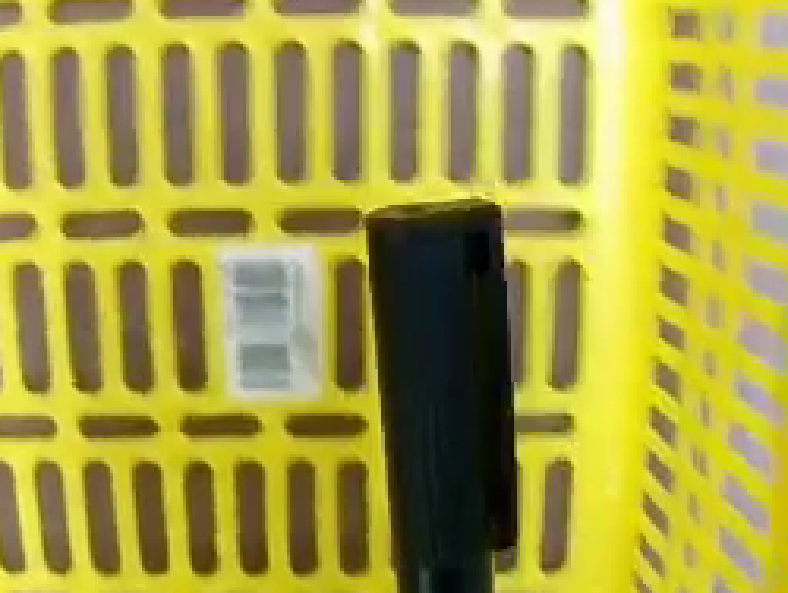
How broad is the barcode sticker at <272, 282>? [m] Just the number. 0.025
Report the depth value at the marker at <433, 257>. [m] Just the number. 0.118
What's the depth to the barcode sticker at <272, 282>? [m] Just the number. 0.280
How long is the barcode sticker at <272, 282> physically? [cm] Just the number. 3.8
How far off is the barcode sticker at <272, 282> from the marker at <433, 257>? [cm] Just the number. 16.7
